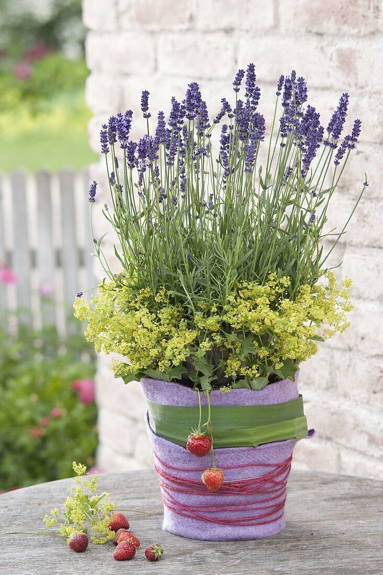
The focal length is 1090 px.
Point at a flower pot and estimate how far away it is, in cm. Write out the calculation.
Location: (238, 464)
Opposite edges: (201, 394), (245, 539)
Apparent size = sqrt((245 - 201)^2 + (539 - 394)^2) = 152 px
Actual size ≈ 17.0 cm
Depth = focal length * actual size / apparent size = 1090 * 17.0 / 152 = 121.9 cm
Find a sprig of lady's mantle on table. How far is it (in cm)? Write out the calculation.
Location: (85, 509)
Opposite edges: (80, 463), (92, 542)
Apparent size = sqrt((92 - 80)^2 + (542 - 463)^2) = 80 px
Actual size ≈ 9.1 cm
Depth = focal length * actual size / apparent size = 1090 * 9.1 / 80 = 124.0 cm
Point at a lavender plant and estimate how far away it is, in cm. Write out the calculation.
Location: (222, 239)
Opposite edges: (181, 381), (282, 75)
Apparent size = sqrt((282 - 181)^2 + (381 - 75)^2) = 322 px
Actual size ≈ 35.7 cm
Depth = focal length * actual size / apparent size = 1090 * 35.7 / 322 = 120.8 cm
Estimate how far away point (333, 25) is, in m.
1.496
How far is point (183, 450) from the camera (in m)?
1.204
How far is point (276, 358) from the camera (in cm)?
119.2
